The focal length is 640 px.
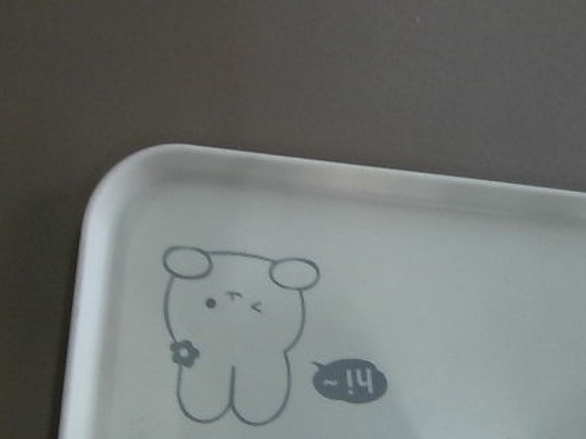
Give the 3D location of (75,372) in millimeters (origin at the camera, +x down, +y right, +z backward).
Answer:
(54, -77, -224)

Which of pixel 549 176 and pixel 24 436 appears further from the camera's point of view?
pixel 549 176

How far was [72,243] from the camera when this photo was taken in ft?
0.786

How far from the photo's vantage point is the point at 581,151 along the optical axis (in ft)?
0.908

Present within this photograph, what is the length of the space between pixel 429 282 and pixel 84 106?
152mm

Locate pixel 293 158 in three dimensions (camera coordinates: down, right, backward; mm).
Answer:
(-25, 0, -258)

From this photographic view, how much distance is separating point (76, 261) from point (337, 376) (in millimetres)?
108

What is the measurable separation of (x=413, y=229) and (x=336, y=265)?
3.5 centimetres

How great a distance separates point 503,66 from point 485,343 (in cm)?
11.6

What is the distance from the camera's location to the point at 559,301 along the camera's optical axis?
0.263 metres

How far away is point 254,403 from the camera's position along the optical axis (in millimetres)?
239

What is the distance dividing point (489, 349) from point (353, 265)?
0.063m

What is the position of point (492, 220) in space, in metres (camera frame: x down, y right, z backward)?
(0.000, 0.081, -0.265)

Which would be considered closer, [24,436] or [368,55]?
[24,436]

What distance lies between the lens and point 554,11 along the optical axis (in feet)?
0.939

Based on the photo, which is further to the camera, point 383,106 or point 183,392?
point 383,106

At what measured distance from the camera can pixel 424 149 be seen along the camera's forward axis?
10.50 inches

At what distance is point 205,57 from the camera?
10.23 inches

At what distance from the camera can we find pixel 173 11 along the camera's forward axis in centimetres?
26.1

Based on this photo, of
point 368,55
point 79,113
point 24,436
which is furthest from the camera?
point 368,55

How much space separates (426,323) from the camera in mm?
254

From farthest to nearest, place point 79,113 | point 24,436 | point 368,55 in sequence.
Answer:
point 368,55
point 79,113
point 24,436

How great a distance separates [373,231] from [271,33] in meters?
0.091
